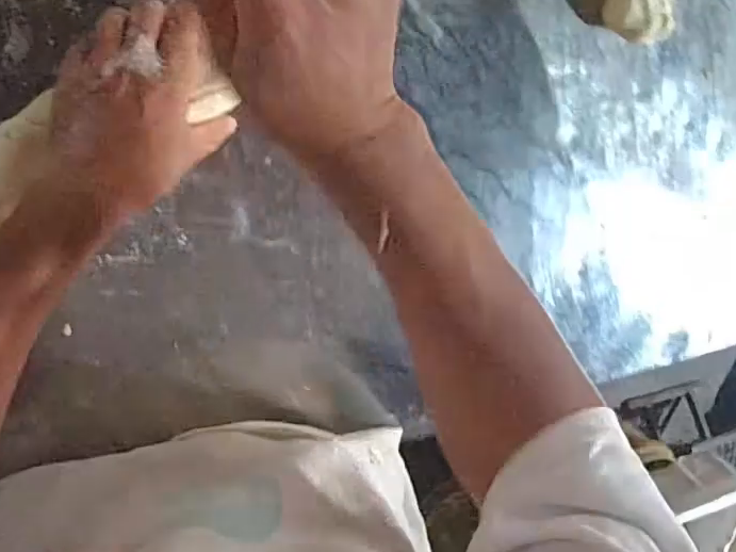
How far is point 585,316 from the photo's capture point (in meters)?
0.602

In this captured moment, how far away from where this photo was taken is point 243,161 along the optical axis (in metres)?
0.475

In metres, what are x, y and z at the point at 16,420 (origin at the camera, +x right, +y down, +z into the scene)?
(-0.285, 0.120, 0.472)

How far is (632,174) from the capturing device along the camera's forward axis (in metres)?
0.573

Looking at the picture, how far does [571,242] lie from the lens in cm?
57.4

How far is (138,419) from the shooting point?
0.505 m

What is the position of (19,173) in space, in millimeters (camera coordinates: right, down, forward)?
(-221, -66, 372)

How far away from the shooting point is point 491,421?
0.325 meters

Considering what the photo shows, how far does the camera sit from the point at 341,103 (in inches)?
10.59

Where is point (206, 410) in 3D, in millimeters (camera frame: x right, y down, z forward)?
(-131, 111, 519)

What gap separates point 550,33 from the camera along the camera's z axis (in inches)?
20.09

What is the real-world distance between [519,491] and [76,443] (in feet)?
1.240

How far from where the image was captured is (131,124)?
354 mm
